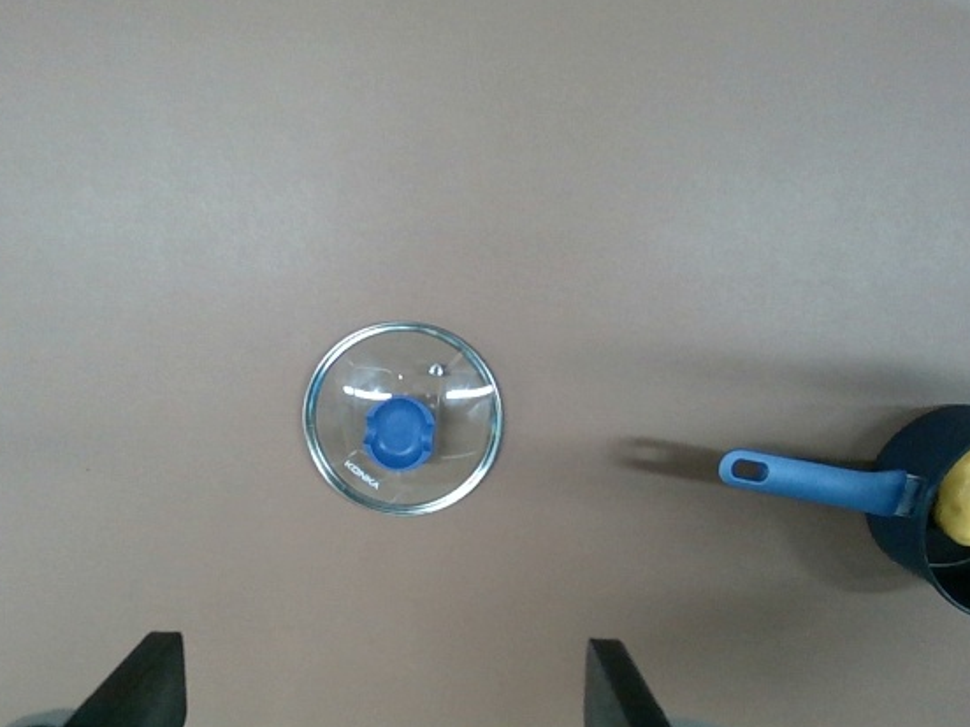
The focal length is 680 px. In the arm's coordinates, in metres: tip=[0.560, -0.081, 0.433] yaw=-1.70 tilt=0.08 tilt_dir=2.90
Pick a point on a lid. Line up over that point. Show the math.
Lid: at (403, 422)
Where the gripper would land: (420, 419)
Offset right in the picture ≈ -0.013 m
Offset up in the picture ≈ -0.003 m
Picture right, in the arm's axes = (cos(yaw), sin(yaw)) = (cos(-1.70), sin(-1.70)) = (-0.129, -0.992)
Picture up, in the arm's axes = (-sin(yaw), cos(yaw)) = (0.992, -0.129)
Move = offset right × picture right + offset up × picture up = -0.013 × (-0.129, -0.992) + (-0.003) × (0.992, -0.129) = (-0.001, 0.013) m
Goal = tip + move = (0.560, -0.081) + (-0.001, 0.013) = (0.559, -0.068) m
Length of the move = √((-0.001)² + 0.013²) = 0.013 m
Lined up to begin with (within 0.02 m)? 0.013 < 0.02, so yes
